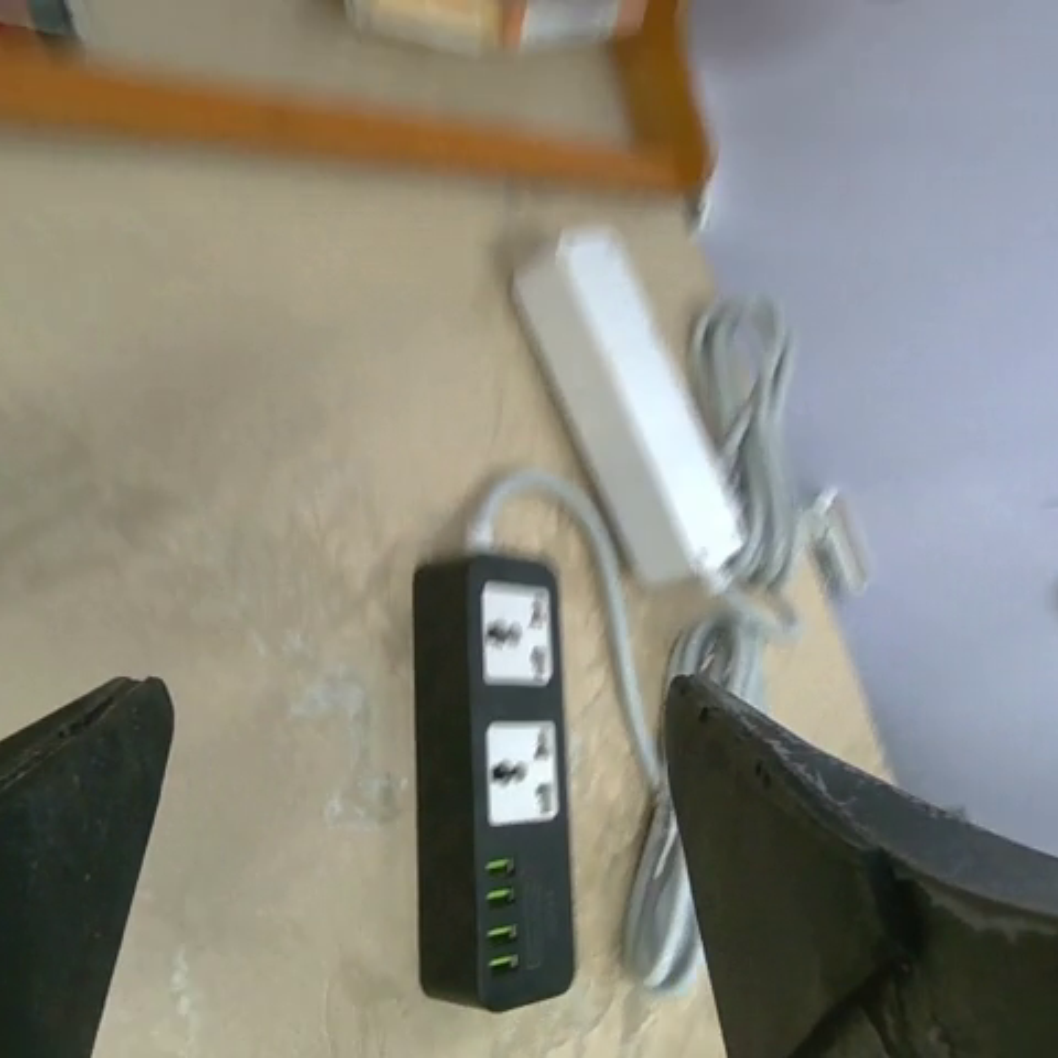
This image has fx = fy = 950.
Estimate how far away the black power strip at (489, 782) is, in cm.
35.3
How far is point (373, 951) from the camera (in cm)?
32.1
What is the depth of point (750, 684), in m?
0.49
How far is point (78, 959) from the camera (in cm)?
11.3
